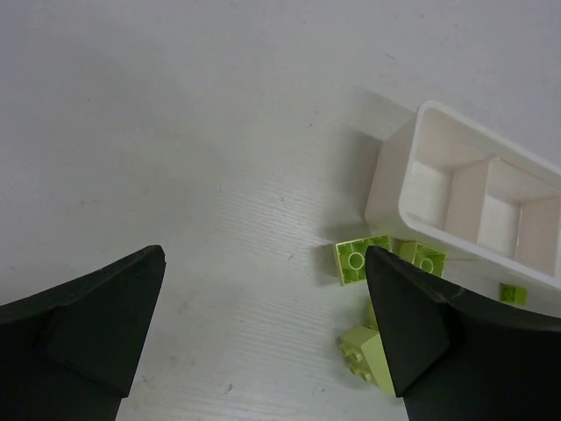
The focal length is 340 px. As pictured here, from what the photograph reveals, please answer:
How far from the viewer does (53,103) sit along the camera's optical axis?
22.6 centimetres

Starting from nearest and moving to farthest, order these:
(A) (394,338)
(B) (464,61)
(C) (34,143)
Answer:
(A) (394,338), (C) (34,143), (B) (464,61)

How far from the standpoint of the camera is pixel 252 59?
0.276 meters

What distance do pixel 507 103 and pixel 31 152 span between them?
1.423 feet

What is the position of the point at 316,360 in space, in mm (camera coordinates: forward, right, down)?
(257, 26, 109)

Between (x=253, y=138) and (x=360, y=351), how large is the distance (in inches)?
6.89

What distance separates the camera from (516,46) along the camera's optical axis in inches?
14.92

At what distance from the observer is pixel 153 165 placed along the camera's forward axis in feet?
0.788

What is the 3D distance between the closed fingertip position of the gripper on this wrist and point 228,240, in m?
0.105

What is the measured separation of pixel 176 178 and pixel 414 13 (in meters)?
0.286

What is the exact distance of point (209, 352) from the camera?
0.235m

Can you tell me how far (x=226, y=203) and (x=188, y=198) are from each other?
0.089 feet

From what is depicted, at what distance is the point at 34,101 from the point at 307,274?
0.727 feet

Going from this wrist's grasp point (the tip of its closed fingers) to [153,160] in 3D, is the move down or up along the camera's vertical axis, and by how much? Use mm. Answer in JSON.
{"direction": "up", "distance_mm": 55}

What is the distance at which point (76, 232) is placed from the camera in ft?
0.719

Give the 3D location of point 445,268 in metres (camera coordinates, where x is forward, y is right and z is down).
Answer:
(0.306, 0.146, 0.048)

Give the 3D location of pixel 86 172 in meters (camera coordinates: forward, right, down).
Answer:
(0.226, -0.130, -0.029)

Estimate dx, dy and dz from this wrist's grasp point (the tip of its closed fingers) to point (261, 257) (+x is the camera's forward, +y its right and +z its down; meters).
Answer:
(0.106, -0.010, 0.015)

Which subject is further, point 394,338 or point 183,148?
point 183,148

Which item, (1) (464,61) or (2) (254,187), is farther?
(1) (464,61)

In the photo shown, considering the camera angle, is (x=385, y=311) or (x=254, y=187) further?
(x=254, y=187)

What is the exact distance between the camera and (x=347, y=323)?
269 mm

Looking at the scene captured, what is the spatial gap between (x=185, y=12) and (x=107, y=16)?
0.056 metres

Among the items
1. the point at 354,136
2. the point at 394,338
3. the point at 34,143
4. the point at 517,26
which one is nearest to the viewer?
the point at 394,338

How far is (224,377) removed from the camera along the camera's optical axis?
0.772 ft

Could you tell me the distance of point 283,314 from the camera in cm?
25.4

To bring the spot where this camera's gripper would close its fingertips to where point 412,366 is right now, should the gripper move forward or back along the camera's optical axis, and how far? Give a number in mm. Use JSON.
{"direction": "back", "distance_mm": 51}
